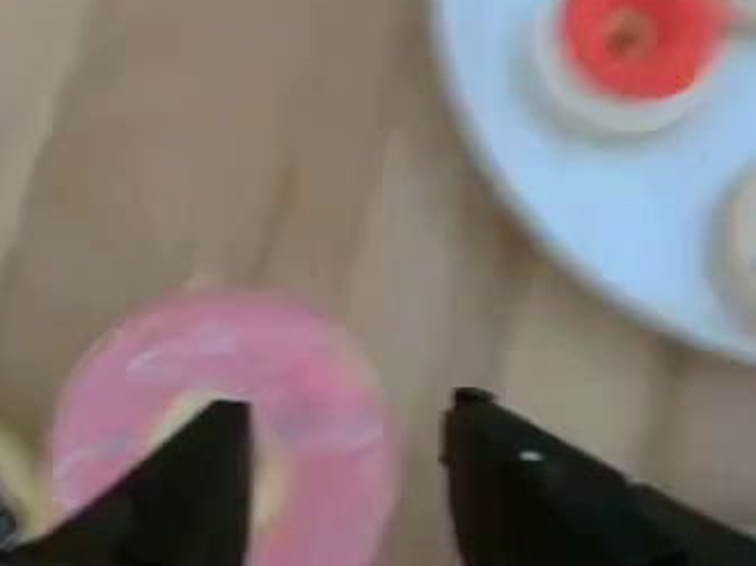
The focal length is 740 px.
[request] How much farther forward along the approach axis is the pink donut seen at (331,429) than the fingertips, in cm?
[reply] 5.1 cm along the approach axis.
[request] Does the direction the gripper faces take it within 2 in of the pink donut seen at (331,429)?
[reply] yep
